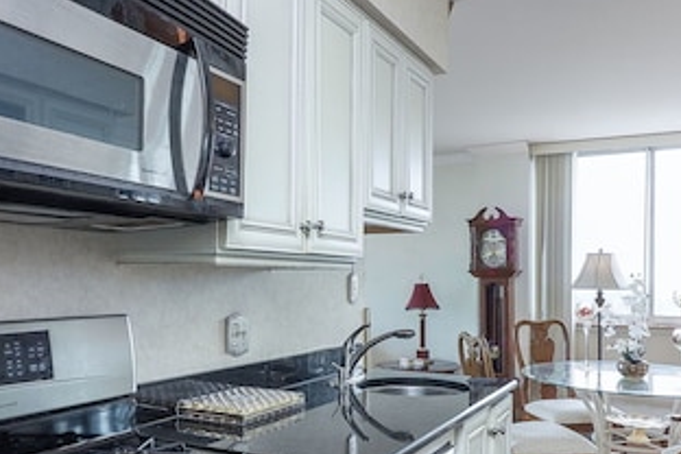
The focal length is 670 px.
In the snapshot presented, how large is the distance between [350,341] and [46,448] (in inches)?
46.0

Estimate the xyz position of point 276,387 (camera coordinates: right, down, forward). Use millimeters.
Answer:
(-209, 525, 2123)

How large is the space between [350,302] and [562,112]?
268 centimetres

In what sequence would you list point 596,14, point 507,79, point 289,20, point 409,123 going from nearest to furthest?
point 289,20 < point 409,123 < point 596,14 < point 507,79

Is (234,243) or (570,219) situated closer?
(234,243)

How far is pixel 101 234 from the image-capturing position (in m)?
1.54

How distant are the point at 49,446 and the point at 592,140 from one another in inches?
202

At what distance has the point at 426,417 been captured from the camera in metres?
1.71

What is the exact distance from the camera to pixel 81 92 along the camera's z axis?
1.08 metres

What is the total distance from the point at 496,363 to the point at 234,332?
3648mm

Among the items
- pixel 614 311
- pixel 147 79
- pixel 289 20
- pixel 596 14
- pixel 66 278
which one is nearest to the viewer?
pixel 147 79

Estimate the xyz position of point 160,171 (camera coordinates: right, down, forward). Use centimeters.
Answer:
(-32, -9, 121)

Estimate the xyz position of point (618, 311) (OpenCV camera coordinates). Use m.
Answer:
(2.21, 0.69, 5.31)

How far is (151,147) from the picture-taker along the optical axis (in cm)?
120

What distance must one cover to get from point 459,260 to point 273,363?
3978 millimetres

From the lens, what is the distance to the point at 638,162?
5.52 m

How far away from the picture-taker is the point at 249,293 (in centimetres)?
206

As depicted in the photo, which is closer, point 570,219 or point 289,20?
point 289,20

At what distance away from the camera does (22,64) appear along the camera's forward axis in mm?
991

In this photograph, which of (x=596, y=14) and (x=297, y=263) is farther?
(x=596, y=14)

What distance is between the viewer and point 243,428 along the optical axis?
1.51m

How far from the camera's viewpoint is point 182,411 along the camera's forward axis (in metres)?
1.58

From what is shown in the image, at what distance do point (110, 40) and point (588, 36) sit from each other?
2.67 meters
